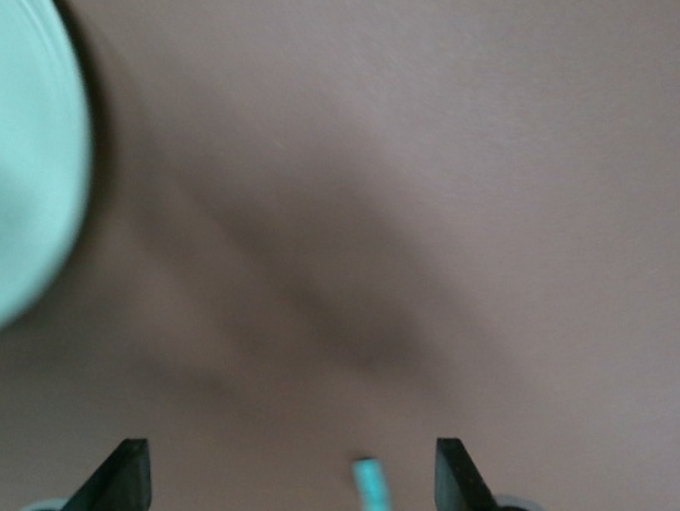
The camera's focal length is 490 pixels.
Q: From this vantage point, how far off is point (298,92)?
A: It's about 8.0 in away.
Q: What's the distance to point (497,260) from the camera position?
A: Around 8.5 in.
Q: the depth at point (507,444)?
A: 9.4 in, roughly.
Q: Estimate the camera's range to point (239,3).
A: Looks like 7.7 in.
